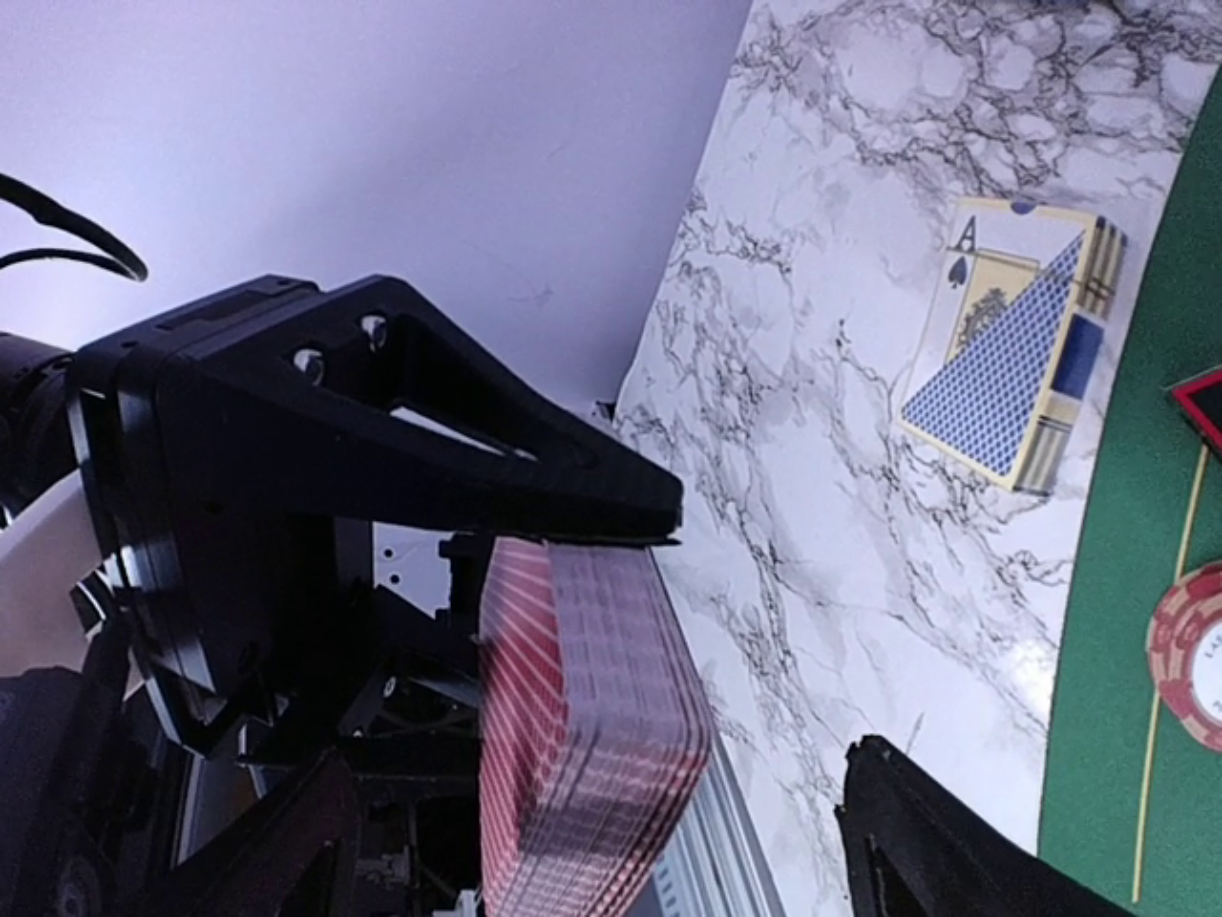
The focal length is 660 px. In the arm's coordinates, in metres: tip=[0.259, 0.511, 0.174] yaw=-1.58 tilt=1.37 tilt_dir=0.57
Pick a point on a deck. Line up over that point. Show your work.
Deck: pixel (583, 736)
Spot straight below the gripper: (602, 787)
Error right in the image: about 0.029 m (measured parallel to the ground, though from here the point appears left of the landing spot)
Error up in the image: about 0.005 m
Image right, in the arm's axes = (cos(yaw), sin(yaw)) = (cos(-1.58), sin(-1.58)) = (-0.009, -1.000)
Image up, in the arm's axes = (-sin(yaw), cos(yaw)) = (1.000, -0.009)
Move = error right * image right + error up * image up = 0.029 * (-0.009, -1.000) + 0.005 * (1.000, -0.009) = (0.005, -0.029) m
Goal = tip + move = (0.259, 0.511) + (0.005, -0.029) = (0.264, 0.482) m
Distance to move = sqrt(0.005^2 + (-0.029)^2) = 0.029 m
Lined up before the move (within 0.02 m)? 0.029 >= 0.02, so no
